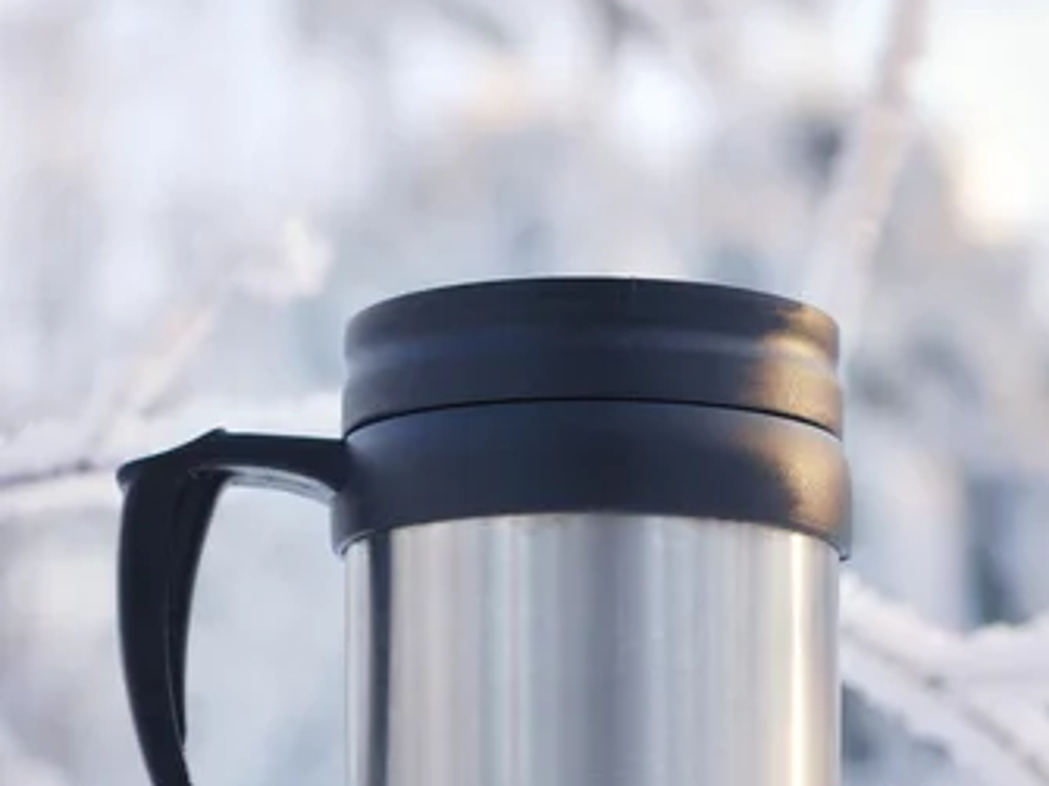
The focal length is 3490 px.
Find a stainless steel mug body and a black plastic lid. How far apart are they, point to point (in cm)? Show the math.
Stainless steel mug body: at (562, 740), depth ~ 58.1 cm
Black plastic lid: at (590, 346), depth ~ 58.1 cm
Offset in the image plane ~ 6.6 cm
Depth offset = 58.1 - 58.1 = 0.0 cm
Distance = sqrt(offset in the image plane**2 + depth offset**2) = sqrt(6.6**2 + 0.0**2) = 6.6 cm
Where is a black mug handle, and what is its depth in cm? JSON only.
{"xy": [170, 590], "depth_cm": 60.7}
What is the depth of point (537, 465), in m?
0.582
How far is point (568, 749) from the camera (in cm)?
58.1
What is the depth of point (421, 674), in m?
0.593
